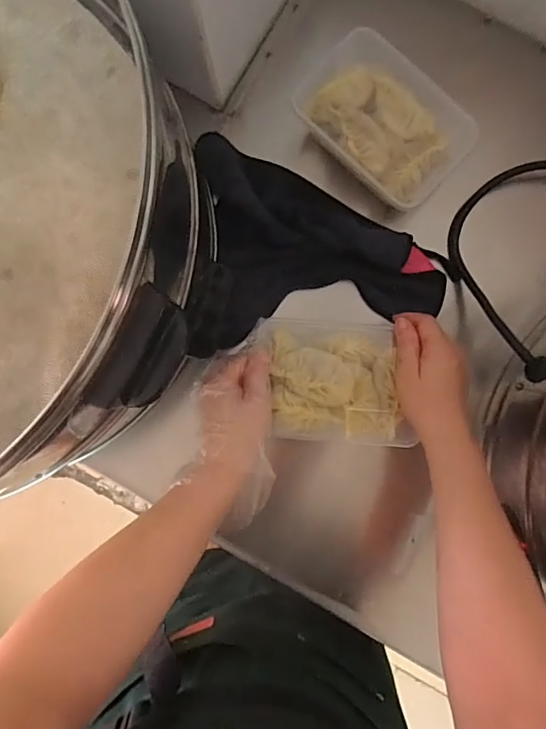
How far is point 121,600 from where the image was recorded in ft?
1.09

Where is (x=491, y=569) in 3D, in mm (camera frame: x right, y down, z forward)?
(158, 148, 337)

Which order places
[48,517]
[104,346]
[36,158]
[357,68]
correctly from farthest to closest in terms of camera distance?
1. [48,517]
2. [357,68]
3. [36,158]
4. [104,346]

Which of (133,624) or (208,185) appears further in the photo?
(208,185)

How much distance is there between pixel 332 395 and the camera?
0.44 m

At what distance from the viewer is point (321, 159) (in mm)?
530

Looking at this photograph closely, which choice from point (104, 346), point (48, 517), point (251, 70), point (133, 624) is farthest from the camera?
point (48, 517)

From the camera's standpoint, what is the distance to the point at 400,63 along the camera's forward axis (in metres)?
0.45

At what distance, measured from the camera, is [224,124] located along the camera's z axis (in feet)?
1.66

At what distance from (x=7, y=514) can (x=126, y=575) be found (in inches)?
45.68

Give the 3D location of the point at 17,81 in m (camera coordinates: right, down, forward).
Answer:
(-0.219, -0.242, 0.385)

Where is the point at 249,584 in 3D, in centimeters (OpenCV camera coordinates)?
(-3.2, 29.6, 62.6)

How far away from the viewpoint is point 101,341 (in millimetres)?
279

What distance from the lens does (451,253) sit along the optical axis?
50.5 cm

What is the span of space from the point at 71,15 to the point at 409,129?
31.7 centimetres

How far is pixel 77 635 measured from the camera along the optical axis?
31.1 centimetres

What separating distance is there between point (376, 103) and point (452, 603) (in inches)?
17.75

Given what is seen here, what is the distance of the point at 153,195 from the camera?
0.28 metres

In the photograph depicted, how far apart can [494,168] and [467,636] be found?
498mm

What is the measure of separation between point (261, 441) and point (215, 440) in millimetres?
40

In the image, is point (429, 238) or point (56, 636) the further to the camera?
point (429, 238)

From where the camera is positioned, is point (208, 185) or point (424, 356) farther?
point (208, 185)

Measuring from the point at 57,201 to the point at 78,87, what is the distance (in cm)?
9.9
